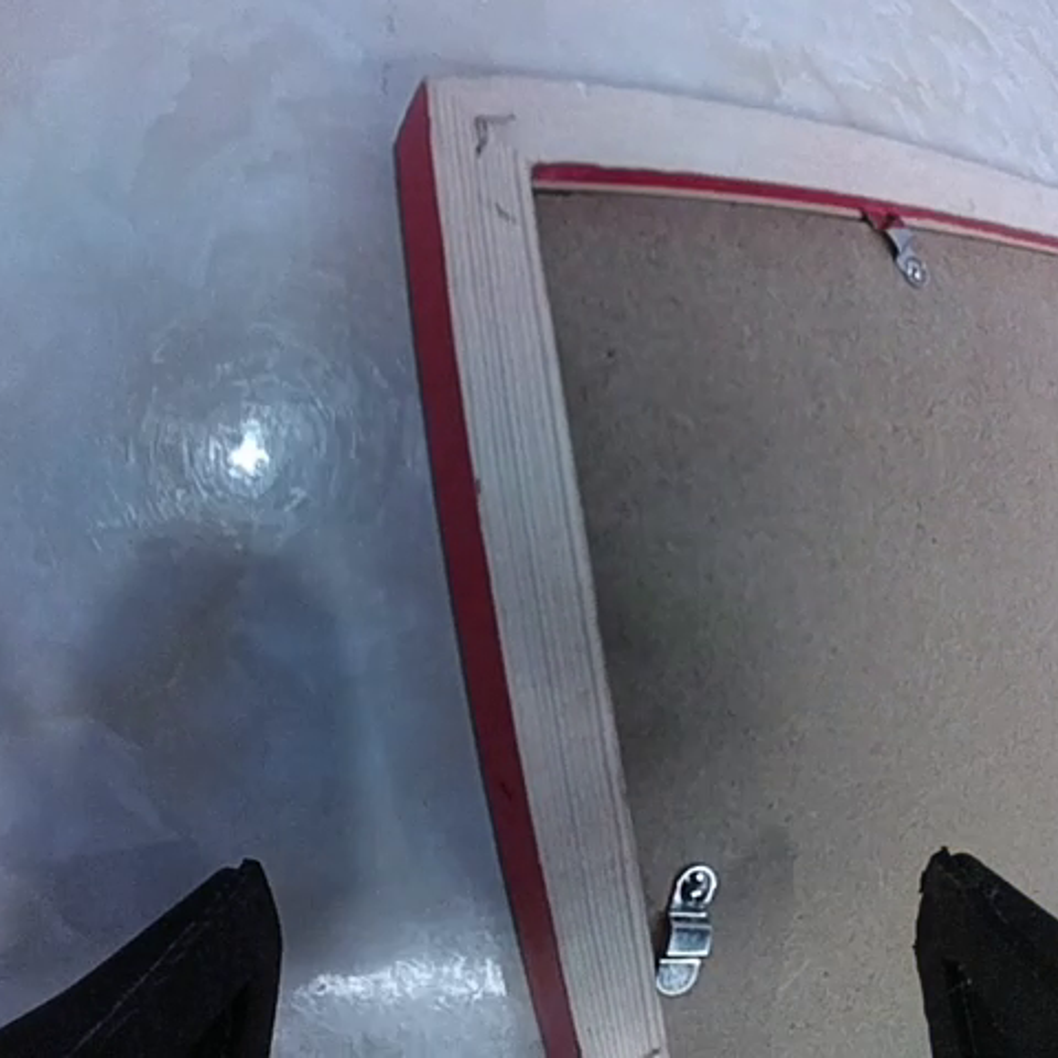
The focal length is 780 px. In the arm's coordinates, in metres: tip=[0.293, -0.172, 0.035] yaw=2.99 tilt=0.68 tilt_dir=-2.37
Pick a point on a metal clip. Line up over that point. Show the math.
Metal clip: at (693, 935)
Where the gripper would land: (565, 893)
Offset right in the image: about 0.029 m
Offset up in the image: about -0.019 m
Image right, in the arm's axes = (cos(yaw), sin(yaw)) = (cos(2.99), sin(2.99)) = (-0.989, 0.151)
Image up, in the arm's axes = (-sin(yaw), cos(yaw)) = (-0.151, -0.989)
Move = offset right * image right + offset up * image up = 0.029 * (-0.989, 0.151) + (-0.019) * (-0.151, -0.989) = (-0.026, 0.023) m
New position = tip + move = (0.293, -0.172) + (-0.026, 0.023) = (0.267, -0.149) m
Distance to move = sqrt((-0.026)^2 + 0.023^2) = 0.035 m
Lined up already (within 0.02 m)? 0.035 >= 0.02, so no
